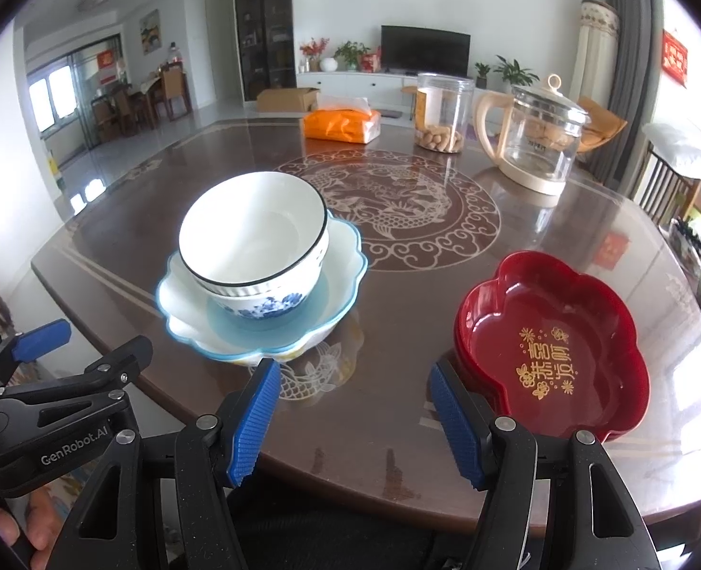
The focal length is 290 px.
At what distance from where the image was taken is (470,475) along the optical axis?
0.065 metres

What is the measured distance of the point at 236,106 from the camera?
324.8cm

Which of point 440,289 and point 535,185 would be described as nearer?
point 440,289

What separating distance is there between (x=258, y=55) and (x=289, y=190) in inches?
143.10

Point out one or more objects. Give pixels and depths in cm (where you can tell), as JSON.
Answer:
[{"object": "orange tissue pack", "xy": [344, 125], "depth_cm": 53.2}, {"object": "scalloped blue-edged plate", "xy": [341, 268], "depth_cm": 25.3}, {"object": "blue-flowered white bowl", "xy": [261, 304], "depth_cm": 19.2}, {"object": "glass kettle", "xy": [539, 140]}, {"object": "red flower-shaped dish", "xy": [551, 345], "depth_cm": 20.0}]

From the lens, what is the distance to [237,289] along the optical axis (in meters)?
0.174

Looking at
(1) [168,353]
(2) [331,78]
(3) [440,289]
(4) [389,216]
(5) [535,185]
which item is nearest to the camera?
(1) [168,353]

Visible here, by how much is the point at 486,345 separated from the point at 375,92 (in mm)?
3002

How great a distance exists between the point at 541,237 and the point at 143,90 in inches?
183.53

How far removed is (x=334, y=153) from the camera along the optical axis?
1.677 ft

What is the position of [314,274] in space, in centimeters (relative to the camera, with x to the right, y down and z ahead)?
(-2.5, -0.7, 20.8)

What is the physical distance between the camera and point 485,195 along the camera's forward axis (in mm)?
408

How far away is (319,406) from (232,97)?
5.007 m

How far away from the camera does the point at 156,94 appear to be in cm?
286.6

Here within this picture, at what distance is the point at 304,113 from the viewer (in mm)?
2520

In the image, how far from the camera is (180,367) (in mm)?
216

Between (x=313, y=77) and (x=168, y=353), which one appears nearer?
(x=168, y=353)

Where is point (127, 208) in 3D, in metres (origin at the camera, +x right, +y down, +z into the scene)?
(-0.416, -0.143, 0.418)
